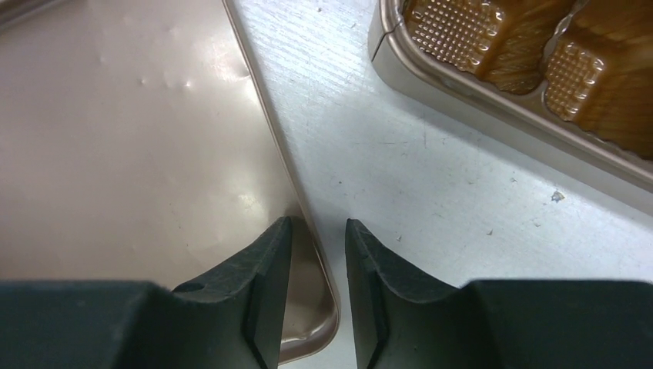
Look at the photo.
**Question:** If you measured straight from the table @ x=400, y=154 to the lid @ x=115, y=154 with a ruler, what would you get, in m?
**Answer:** Around 0.126m, point to point.

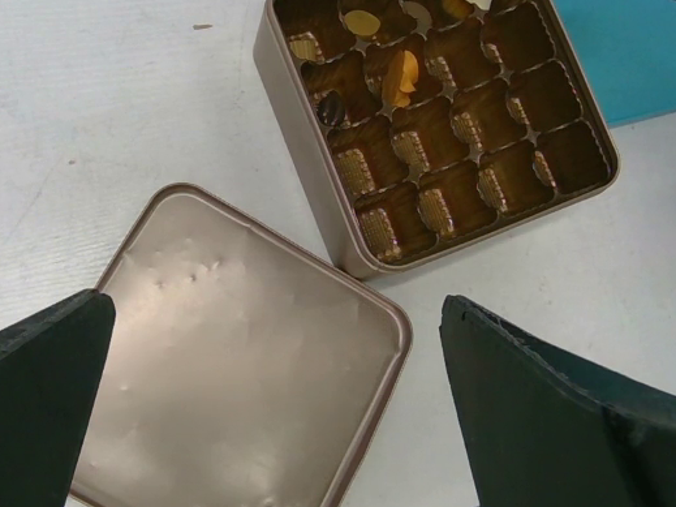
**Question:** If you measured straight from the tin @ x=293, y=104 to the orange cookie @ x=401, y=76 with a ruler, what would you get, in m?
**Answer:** Around 0.071m, point to point.

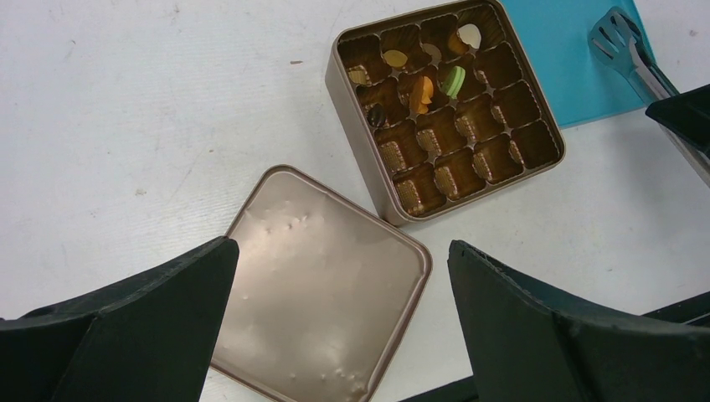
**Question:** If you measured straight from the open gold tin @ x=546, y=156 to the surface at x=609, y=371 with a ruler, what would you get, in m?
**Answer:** Around 0.345m, point to point.

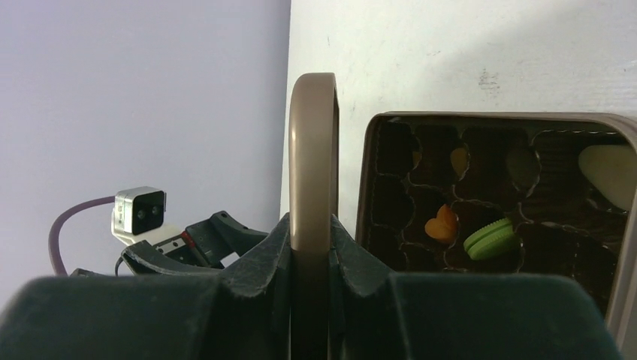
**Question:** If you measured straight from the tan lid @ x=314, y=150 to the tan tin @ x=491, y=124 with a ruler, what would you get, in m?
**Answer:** Around 0.119m, point to point.

